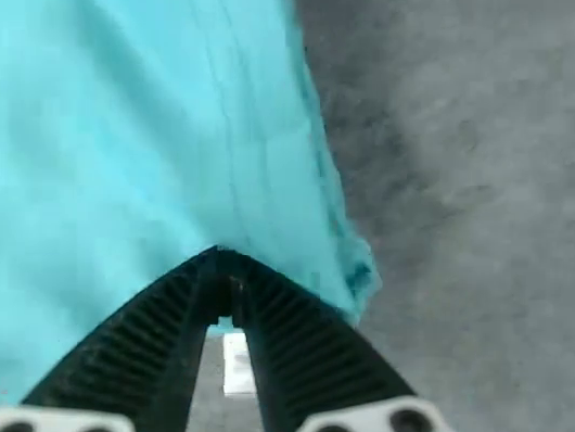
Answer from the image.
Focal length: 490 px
Can you tell if pixel x=463, y=407 is more than 400 mm away from the camera? Yes or no?
no
Could you work out the distance between pixel x=476, y=145 and pixel x=536, y=220?
roughly 33 mm
For this image, determine the depth of pixel x=208, y=388.
roughly 179 mm
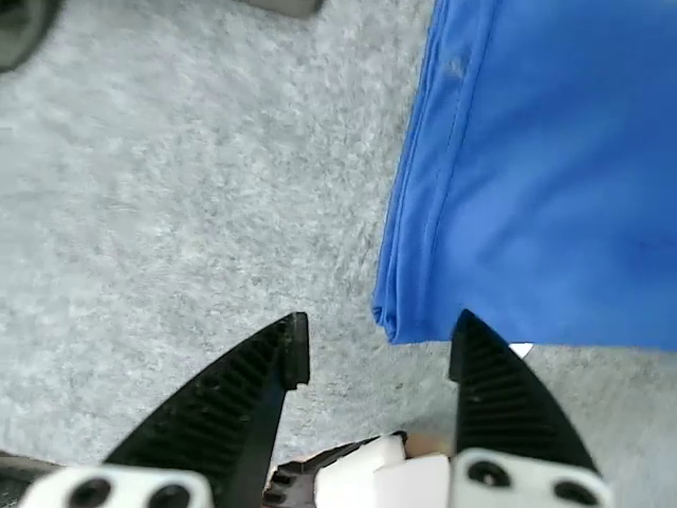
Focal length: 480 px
Can you tell if the blue shirt at x=551, y=158 is more than 290 mm away from the camera? Yes or no?
no
Could you work out the distance between pixel x=567, y=125 and the blue shirt at x=551, y=158?
roughly 14 mm
For this image, determine the depth of pixel x=395, y=168.
roughly 202 mm
